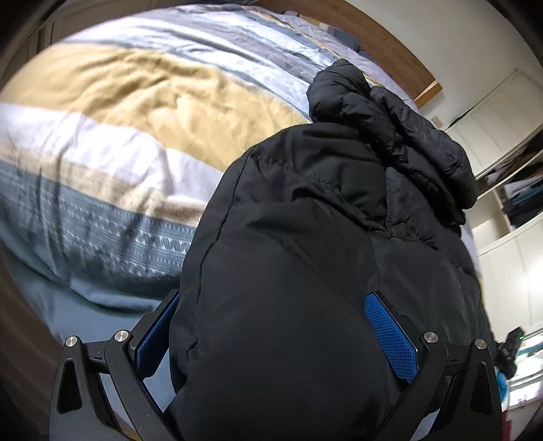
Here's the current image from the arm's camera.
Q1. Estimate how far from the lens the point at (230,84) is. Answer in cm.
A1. Estimated at 23.4 centimetres.

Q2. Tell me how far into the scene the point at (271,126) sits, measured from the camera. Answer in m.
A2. Depth: 0.236 metres.

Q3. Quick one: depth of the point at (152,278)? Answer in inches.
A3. Looks like 5.2 inches.

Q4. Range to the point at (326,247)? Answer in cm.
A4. About 11.5 centimetres.

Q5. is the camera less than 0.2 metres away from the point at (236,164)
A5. Yes.

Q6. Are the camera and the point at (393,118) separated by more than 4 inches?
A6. Yes.

